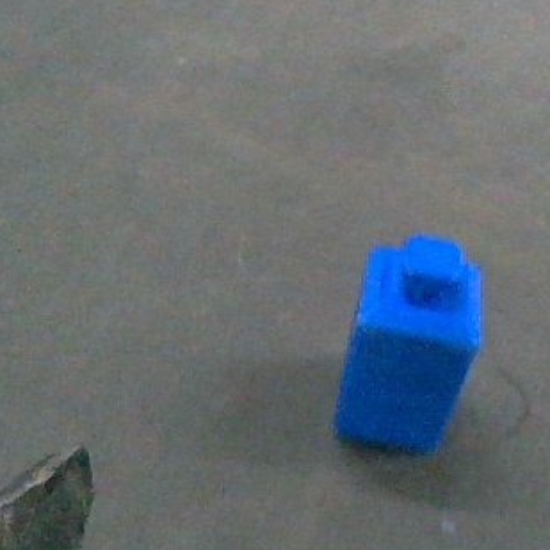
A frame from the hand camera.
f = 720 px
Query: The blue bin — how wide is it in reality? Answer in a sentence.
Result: The blue bin measures 4.6 centimetres across.
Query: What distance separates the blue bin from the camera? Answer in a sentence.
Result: The depth of the blue bin is 26.6 centimetres.
